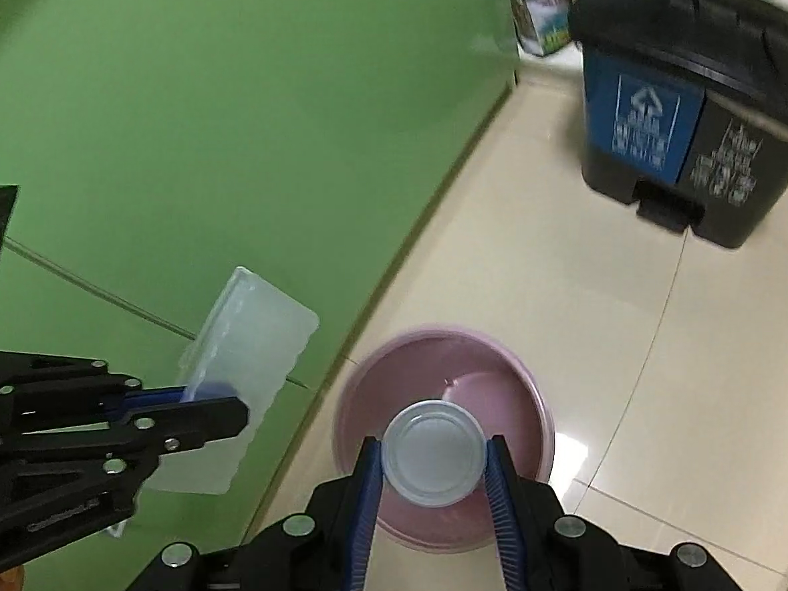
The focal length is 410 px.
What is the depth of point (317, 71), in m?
0.365
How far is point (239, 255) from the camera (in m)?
0.407
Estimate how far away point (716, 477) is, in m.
0.512
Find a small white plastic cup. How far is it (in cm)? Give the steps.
Pixel: (433, 454)
Edges: (434, 400), (434, 508)
Size in pixels = 508 − 400 = 108 px
Physical size ≈ 3.2 cm
Distance from the camera = focal length × physical size / size in pixels = 410 × 3.2 / 108 = 12.1 cm
